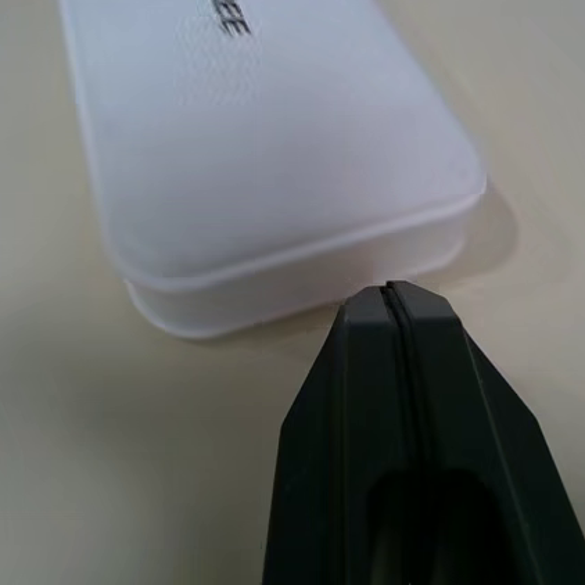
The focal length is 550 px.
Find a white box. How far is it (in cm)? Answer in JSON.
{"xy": [250, 58], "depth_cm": 11.1}
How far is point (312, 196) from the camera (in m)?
0.096
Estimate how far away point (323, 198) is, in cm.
9.6
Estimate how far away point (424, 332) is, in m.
0.071
